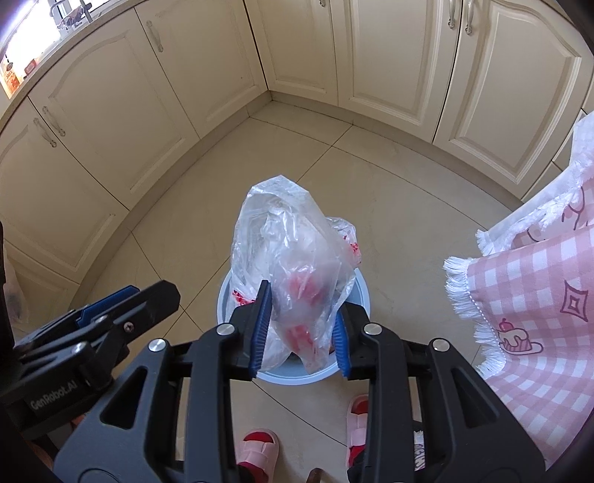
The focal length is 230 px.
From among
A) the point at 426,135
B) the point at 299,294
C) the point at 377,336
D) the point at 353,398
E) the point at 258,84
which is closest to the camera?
the point at 377,336

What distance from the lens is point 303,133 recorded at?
935 mm

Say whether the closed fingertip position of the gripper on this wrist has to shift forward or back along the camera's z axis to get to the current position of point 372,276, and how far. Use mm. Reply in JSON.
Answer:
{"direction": "forward", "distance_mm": 479}

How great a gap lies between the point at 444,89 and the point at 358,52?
31.1 cm

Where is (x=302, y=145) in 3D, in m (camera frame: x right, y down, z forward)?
(0.015, -0.342, 0.896)

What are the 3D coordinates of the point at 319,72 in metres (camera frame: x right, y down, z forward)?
(0.082, -0.629, 0.764)

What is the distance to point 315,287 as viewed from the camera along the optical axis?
99mm

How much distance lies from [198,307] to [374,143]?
0.876 m

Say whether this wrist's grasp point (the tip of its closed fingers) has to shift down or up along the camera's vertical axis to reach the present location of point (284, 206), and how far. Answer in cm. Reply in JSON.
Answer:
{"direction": "up", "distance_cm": 4.7}

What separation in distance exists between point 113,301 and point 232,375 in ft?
0.424

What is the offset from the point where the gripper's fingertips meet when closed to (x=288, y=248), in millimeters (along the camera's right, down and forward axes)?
(-6, -28, -26)

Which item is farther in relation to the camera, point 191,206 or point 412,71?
point 191,206

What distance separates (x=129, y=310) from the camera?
0.262 ft

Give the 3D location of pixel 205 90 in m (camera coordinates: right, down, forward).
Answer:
(-0.388, -0.576, 0.768)

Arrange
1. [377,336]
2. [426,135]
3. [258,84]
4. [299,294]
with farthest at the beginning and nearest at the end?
[258,84] > [426,135] > [299,294] > [377,336]

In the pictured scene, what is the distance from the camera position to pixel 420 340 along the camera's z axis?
19.63 inches

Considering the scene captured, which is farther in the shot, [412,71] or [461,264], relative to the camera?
[412,71]

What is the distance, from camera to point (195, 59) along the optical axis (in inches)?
25.14

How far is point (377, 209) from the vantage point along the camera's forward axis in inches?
27.73

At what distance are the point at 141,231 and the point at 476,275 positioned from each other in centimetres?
106.4

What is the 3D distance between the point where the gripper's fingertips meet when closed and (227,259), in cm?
61.4

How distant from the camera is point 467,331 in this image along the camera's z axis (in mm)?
476

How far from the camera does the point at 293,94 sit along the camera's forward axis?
0.986 m

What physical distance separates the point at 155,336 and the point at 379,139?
3.686 feet

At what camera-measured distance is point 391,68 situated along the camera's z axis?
0.566 meters

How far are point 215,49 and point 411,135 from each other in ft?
2.813

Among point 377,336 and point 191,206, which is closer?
point 377,336
